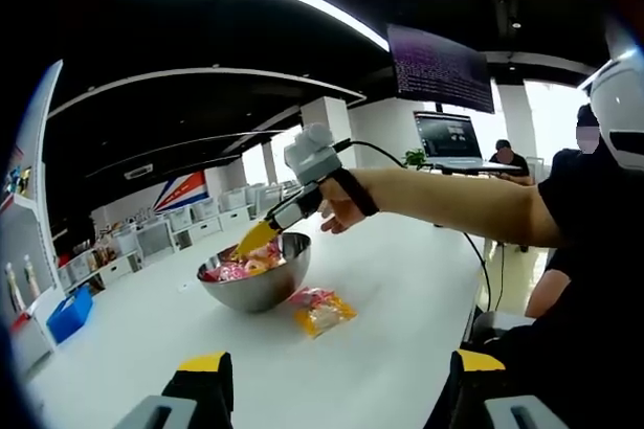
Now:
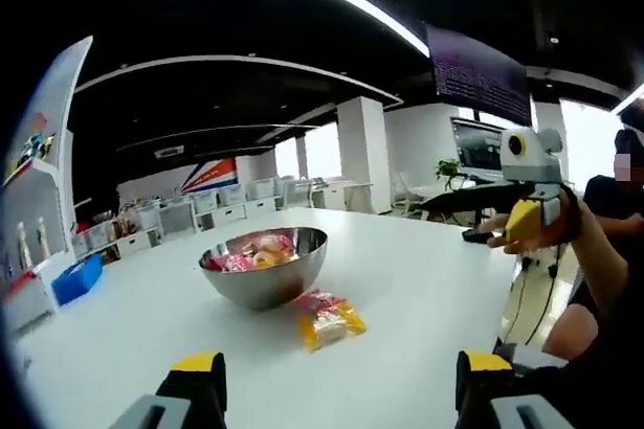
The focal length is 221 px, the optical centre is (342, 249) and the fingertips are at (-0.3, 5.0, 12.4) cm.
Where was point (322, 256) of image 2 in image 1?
[307, 257]
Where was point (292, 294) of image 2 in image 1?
[285, 294]
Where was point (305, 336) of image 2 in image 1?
[303, 328]
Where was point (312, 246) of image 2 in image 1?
[297, 249]
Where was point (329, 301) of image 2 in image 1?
[320, 295]
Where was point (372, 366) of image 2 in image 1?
[366, 344]
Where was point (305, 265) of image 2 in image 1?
[294, 266]
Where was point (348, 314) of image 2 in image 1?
[338, 303]
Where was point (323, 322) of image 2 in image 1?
[317, 313]
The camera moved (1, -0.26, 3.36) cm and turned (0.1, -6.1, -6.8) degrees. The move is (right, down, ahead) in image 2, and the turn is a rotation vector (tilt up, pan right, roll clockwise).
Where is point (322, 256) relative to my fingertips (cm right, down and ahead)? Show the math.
Match in image 1: (307, 257)
Lens distortion: small
Without the rotation = (307, 257) rotated by (-0.1, 6.1, 6.8) degrees = (330, 255)
Parallax in x = 330 - 322 = 8 px, too small to triangulate
Depth ≈ 29.4 cm
Right of the camera = (x - centre x) · depth / focal length = (322 - 342) · 29.4 / 221 = -2.7 cm
Down from the camera = (y - centre y) · depth / focal length = (256 - 249) · 29.4 / 221 = 0.9 cm
From the fingertips = (right, down, depth) - fingertips = (-2.7, 0.9, 29.4) - (-0.3, 5.0, 12.4) = (-2.4, -4.1, 17.0) cm
If I closed now, would that point be between the fingertips? no
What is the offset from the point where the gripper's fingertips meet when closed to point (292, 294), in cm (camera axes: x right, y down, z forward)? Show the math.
Match in image 1: (285, 294)
Lens distortion: too large to triangulate
Depth ≈ 28.0 cm
Right of the camera ≈ -6.5 cm
Down from the camera ≈ 5.9 cm
From the fingertips = (right, down, depth) - fingertips = (-6.5, 5.9, 28.0) - (-0.3, 5.0, 12.4) = (-6.2, 0.9, 15.6) cm
If I closed now, would that point be between the fingertips? no
